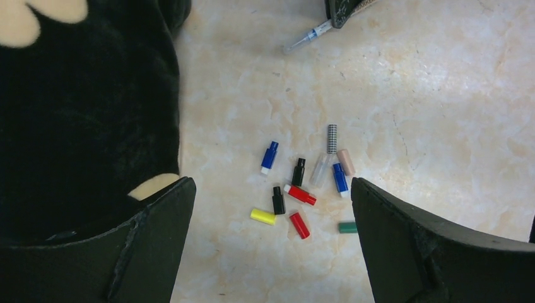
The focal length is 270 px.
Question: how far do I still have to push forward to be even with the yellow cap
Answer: Still 7.3 centimeters.

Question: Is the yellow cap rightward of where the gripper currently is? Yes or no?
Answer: no

